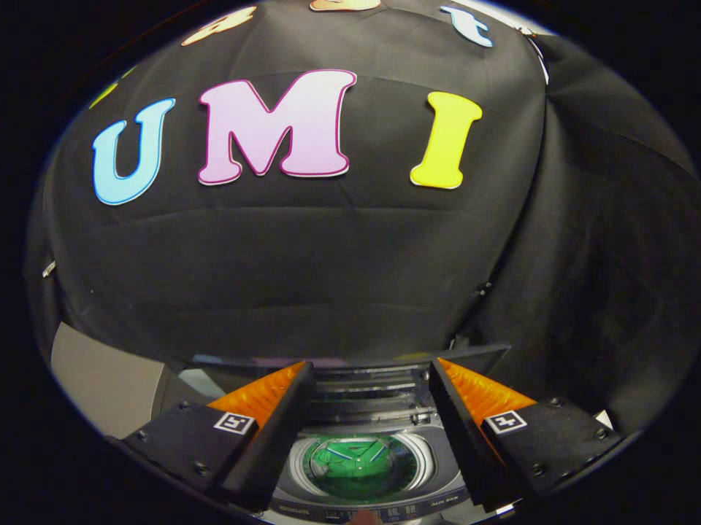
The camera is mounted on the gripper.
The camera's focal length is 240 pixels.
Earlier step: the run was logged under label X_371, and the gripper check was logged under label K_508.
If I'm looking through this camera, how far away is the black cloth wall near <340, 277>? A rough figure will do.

680 mm

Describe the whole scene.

A wide-angle view looks past two gripper fingers with orange parts and small black-and-white markers. Behind them hangs a black cloth with colourful letters on it, including a blue U, a pink M and a yellow I. Between the fingers is a grey machine with a round opening showing something green.

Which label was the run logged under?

The run was logged under label X_371.

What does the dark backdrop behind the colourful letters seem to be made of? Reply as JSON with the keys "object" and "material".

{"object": "dark backdrop", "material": "fabric"}

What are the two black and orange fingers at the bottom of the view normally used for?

Gripping and holding objects.

